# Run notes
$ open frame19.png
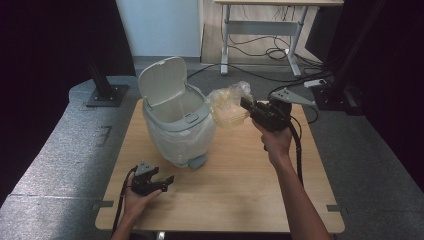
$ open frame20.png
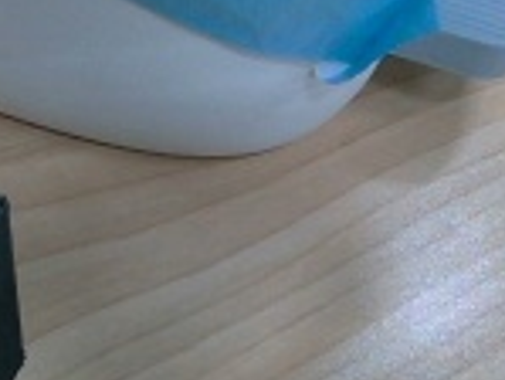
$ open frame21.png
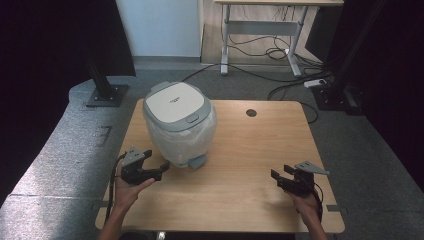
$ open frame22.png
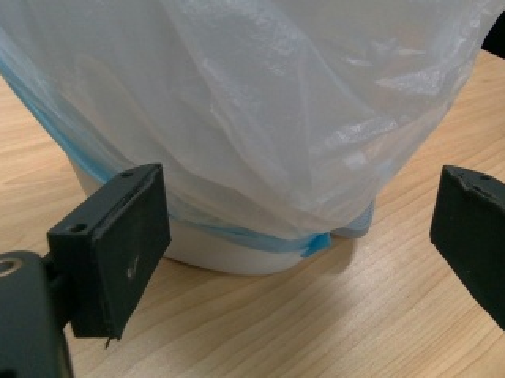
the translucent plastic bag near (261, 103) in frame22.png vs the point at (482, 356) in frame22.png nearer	the translucent plastic bag near (261, 103) in frame22.png
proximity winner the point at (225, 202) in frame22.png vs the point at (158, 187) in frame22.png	the point at (158, 187) in frame22.png
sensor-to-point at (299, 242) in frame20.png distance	16.4 centimetres
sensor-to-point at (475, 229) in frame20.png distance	17.7 centimetres
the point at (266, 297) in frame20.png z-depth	15.3 centimetres
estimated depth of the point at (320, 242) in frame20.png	16.5 centimetres
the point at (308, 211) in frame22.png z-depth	13.4 centimetres
